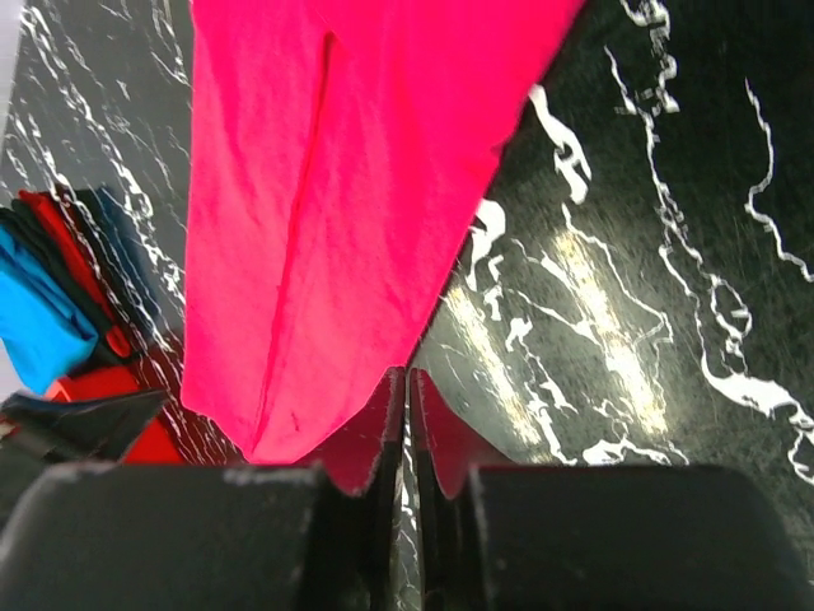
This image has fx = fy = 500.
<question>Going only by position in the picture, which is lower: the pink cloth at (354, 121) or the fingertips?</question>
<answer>the fingertips</answer>
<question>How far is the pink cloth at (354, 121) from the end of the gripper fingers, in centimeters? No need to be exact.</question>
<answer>17</answer>
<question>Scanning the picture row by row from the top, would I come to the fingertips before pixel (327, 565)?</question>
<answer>yes</answer>
